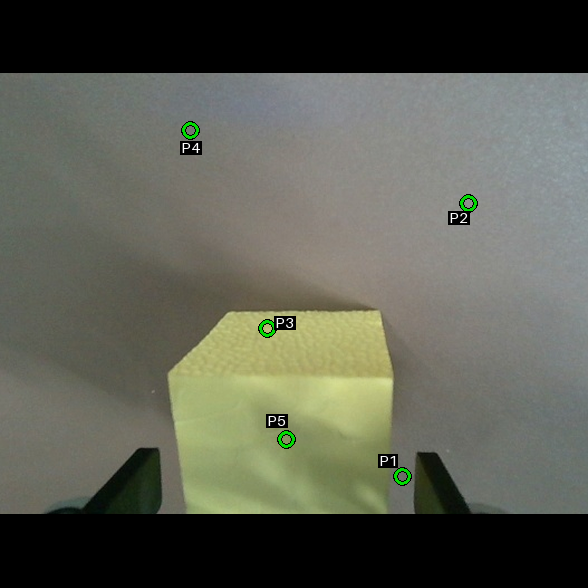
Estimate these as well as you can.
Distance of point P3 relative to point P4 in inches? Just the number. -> 2.8
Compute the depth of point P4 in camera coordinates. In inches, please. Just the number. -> 5.9
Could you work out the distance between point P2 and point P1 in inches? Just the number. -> 4.8
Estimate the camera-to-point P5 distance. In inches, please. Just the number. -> 4.5
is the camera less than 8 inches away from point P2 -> Yep
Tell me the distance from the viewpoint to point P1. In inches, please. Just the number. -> 7.4
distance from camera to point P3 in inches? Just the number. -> 5.9
